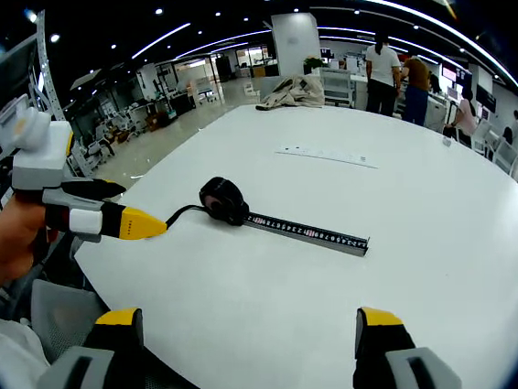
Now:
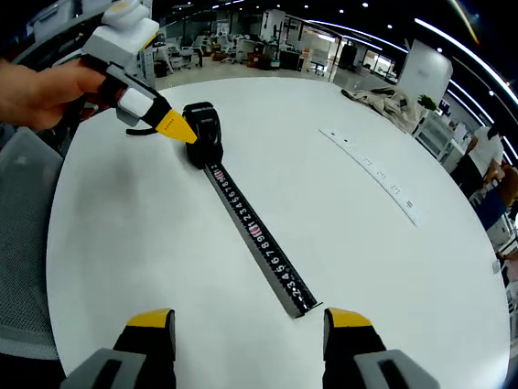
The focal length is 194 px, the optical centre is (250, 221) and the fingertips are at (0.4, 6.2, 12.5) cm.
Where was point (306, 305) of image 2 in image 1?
[364, 244]
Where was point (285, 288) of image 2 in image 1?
[349, 245]
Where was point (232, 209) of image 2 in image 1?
[287, 231]
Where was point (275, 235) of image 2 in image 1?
[322, 226]
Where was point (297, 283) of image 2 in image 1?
[351, 239]
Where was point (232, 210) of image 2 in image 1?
[288, 232]
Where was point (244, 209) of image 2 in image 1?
[294, 227]
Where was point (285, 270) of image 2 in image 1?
[340, 238]
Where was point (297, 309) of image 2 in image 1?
[362, 249]
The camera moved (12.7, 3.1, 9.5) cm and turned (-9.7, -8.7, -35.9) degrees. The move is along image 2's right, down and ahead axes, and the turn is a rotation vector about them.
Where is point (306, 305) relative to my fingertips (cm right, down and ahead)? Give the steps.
Same point in image 1: (364, 244)
Lens distortion: too large to triangulate
Estimated depth ≈ 16.7 cm
Right of the camera ≈ 5.3 cm
Down from the camera ≈ 8.0 cm
Offset = (right, down, depth) - fingertips = (5.3, 8.0, 16.7) - (0.4, 6.2, 12.5) = (4.9, 1.8, 4.2) cm
Would the fingertips close on that exact spot? no
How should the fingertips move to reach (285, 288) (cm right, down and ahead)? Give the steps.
Same point in image 1: (349, 245)
Lens distortion: too large to triangulate
Estimated depth ≈ 17.8 cm
Right of the camera ≈ 3.4 cm
Down from the camera ≈ 6.6 cm
Offset = (right, down, depth) - fingertips = (3.4, 6.6, 17.8) - (0.4, 6.2, 12.5) = (3.0, 0.4, 5.3) cm
Would the fingertips close on that exact spot? no
